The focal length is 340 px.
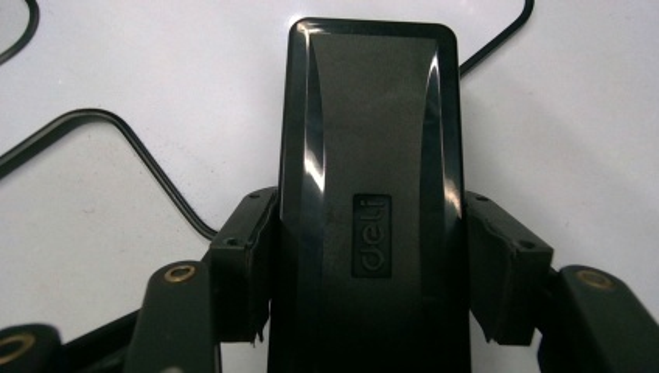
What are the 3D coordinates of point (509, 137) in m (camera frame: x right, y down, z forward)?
(0.065, -0.017, 0.121)

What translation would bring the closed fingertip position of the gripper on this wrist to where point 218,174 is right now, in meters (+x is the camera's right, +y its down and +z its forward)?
(-0.048, -0.011, 0.006)

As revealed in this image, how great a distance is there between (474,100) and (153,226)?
125 mm

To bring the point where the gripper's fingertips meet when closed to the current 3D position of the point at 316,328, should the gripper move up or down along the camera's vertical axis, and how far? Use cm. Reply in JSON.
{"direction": "down", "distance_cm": 2.5}

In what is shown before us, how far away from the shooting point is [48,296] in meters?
0.11

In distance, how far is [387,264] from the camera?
7.7 cm

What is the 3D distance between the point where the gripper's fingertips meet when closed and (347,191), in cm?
3.4

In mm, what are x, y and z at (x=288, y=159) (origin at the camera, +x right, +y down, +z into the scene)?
(-10, -6, 81)

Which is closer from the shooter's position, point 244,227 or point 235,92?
point 244,227

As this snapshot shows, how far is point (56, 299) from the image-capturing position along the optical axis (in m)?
0.11

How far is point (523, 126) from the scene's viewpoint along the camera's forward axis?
12.1cm

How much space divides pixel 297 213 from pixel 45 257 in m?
0.10

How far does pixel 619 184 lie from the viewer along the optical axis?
0.12 meters

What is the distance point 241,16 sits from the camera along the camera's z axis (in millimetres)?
136

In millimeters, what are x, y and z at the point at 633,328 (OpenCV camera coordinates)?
(43, 20, 48)

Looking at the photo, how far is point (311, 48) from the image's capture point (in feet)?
0.28

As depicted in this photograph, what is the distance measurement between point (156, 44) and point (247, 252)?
11.3 centimetres

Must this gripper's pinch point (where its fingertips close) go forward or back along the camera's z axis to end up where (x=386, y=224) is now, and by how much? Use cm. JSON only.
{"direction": "back", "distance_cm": 3.4}

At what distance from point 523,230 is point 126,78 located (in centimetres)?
14.3

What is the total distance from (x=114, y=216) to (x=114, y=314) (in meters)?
0.03

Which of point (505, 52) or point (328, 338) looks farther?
point (505, 52)

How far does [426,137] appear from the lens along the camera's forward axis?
0.08 metres

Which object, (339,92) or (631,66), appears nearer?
(339,92)

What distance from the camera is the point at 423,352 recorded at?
0.242ft
